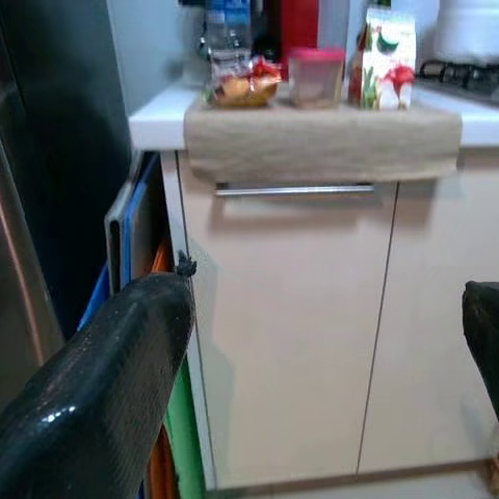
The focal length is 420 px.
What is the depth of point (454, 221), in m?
0.621
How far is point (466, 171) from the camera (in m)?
0.583
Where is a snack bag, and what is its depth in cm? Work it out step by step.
Location: (385, 59)
Endpoints: (354, 56), (414, 63)
Apparent size = sqrt((414 - 354)**2 + (63 - 56)**2) = 60 px
Physical size ~ 7.9 cm
Distance from the camera = focal length * physical size / apparent size = 420 * 7.9 / 60 = 55.3 cm
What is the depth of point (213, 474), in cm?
83.2
